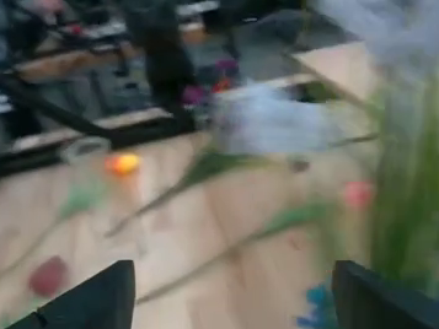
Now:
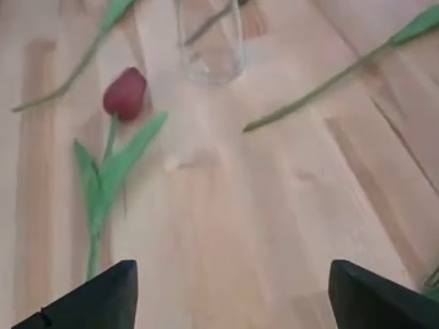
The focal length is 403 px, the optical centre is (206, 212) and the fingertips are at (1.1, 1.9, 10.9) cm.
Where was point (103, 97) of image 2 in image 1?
[29, 278]
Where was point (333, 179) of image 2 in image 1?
out of view
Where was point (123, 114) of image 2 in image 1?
[41, 292]
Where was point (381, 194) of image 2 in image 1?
out of view
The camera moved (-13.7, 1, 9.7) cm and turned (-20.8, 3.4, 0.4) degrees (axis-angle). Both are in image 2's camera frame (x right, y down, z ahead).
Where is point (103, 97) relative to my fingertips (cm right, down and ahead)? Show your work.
Same point in image 1: (29, 278)
Lens distortion: small
Corrected for the turn = (29, 278) rotated by (20.8, -3.4, -0.4) degrees = (-2, 131)
Shift in x = -2 - 103 = -105 px
Pixels from centre = -2 - 206 = -208 px
Depth = (focal length · move right - pixels from centre · move ahead) / shift = (403 · (-13.7) - (-208) · 9.7) / (-105) = (-5521.1 - (-2017.6)) / (-105) = -3503.5 / (-105) = 33.4 cm
Right of the camera = (x - centre x) · depth / focal length = (103 - 206) · 33.4 / 403 = -8.5 cm
Down from the camera = (y - centre y) · depth / focal length = (97 - 212) · 33.4 / 403 = -9.5 cm
From the fingertips = (right, down, depth) - fingertips = (-8.5, -9.5, 33.4) - (1.1, 1.9, 10.9) = (-9.6, -11.4, 22.5) cm
Between the fingers? no
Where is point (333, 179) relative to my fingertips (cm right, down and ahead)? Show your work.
Same point in image 1: out of view, so can't triangulate
Estimated depth ≈ 28.3 cm
Right of the camera = (x - centre x) · depth / focal length = (333 - 206) · 28.3 / 403 = 8.9 cm
Down from the camera = (y - centre y) · depth / focal length = (179 - 212) · 28.3 / 403 = -2.3 cm
From the fingertips = (right, down, depth) - fingertips = (8.9, -2.3, 28.3) - (1.1, 1.9, 10.9) = (7.8, -4.2, 17.4) cm
Between the fingers? no
